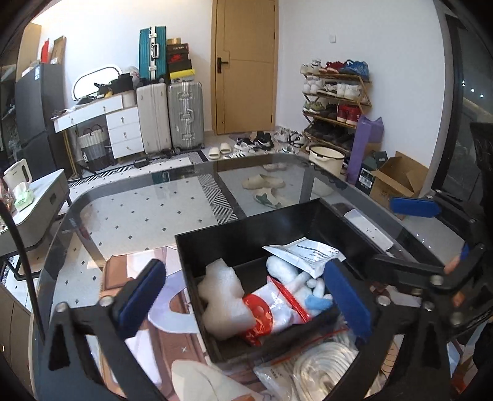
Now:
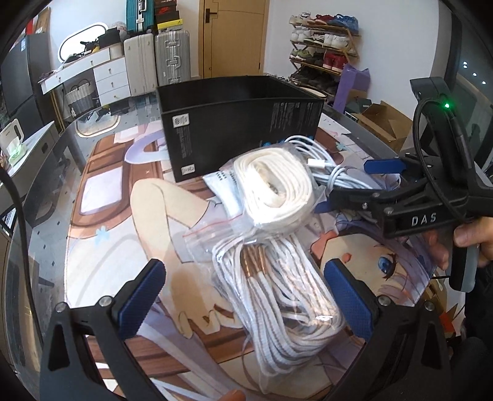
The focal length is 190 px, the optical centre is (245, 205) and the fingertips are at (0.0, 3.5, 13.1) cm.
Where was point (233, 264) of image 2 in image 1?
out of view
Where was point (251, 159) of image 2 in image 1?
[311, 367]
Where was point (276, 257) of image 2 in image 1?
out of view
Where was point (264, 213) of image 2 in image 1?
out of view
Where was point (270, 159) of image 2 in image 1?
[329, 365]
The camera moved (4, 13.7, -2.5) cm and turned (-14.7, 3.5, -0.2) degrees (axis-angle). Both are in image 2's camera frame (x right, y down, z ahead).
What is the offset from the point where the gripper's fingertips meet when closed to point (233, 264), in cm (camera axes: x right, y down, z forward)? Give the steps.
Match in image 1: out of view, so can't triangulate
Estimated depth ≈ 11.0 cm
Right of the camera = (x - centre x) · depth / focal length = (233 - 245) · 11.0 / 190 = -0.7 cm
Down from the camera = (y - centre y) · depth / focal length = (264 - 205) · 11.0 / 190 = 3.4 cm
From the fingertips = (right, down, depth) - fingertips = (-0.7, 3.4, 11.0) - (0.0, 3.5, 13.1) = (-0.7, -0.1, -2.1) cm
If I closed now, would that point be between the fingertips? yes
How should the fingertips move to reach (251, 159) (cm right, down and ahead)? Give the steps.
Match in image 1: (311, 367)
Lens distortion: too large to triangulate
Estimated depth ≈ 15.2 cm
Right of the camera = (x - centre x) · depth / focal length = (251 - 245) · 15.2 / 190 = 0.5 cm
Down from the camera = (y - centre y) · depth / focal length = (159 - 205) · 15.2 / 190 = -3.7 cm
From the fingertips = (right, down, depth) - fingertips = (0.5, -3.7, 15.2) - (0.0, 3.5, 13.1) = (0.5, -7.2, 2.1) cm
If I closed now, would that point be between the fingertips? no
